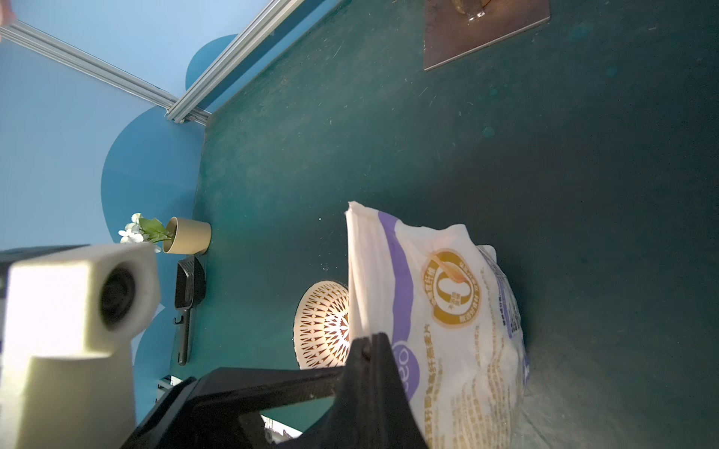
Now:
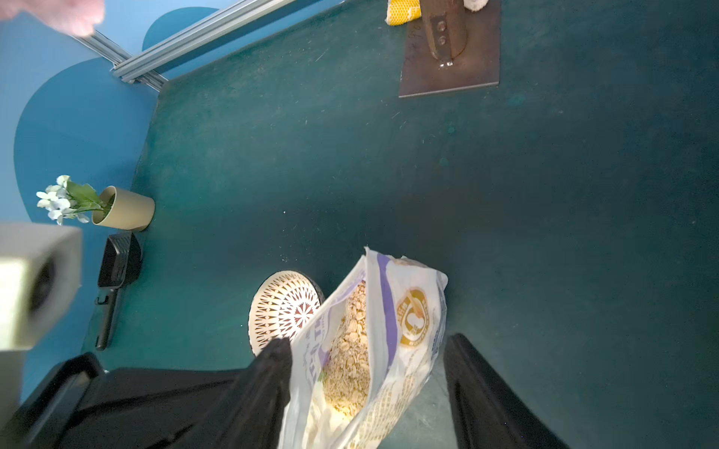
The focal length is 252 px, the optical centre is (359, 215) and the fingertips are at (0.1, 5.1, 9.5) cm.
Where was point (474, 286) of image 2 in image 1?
[552, 279]
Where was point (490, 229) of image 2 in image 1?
[564, 205]
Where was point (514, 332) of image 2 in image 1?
[622, 338]
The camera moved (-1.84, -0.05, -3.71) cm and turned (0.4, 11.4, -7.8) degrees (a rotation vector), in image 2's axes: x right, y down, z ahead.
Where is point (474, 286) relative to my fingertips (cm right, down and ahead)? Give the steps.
Same point in image 1: (552, 279)
Lens distortion: small
Without the rotation = (552, 279) rotated by (-0.4, -11.4, 7.8) degrees = (474, 293)
Parallax in y = 293 - 286 = 7 px, too small to triangulate
Depth by eye ≈ 29.4 cm
Right of the camera ≈ 13.5 cm
Down from the camera ≈ 7.7 cm
From the fingertips = (right, down, depth) - fingertips = (13.5, 7.7, 29.4) - (0.1, 5.1, 9.5) = (13.4, 2.6, 19.9) cm
Between the fingers? no
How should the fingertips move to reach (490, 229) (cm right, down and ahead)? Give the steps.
Same point in image 1: (564, 205)
Lens distortion: small
Without the rotation = (564, 205) rotated by (-0.4, -11.4, 7.8) degrees = (491, 229)
Parallax in x = 491 - 490 = 1 px, too small to triangulate
Depth by eye ≈ 30.4 cm
Right of the camera = (x - centre x) · depth / focal length = (490 - 359) · 30.4 / 252 = 15.8 cm
Down from the camera = (y - centre y) · depth / focal length = (229 - 215) · 30.4 / 252 = 1.7 cm
From the fingertips = (right, down, depth) - fingertips = (15.8, 1.7, 30.4) - (0.1, 5.1, 9.5) = (15.7, -3.4, 20.9) cm
Between the fingers? no
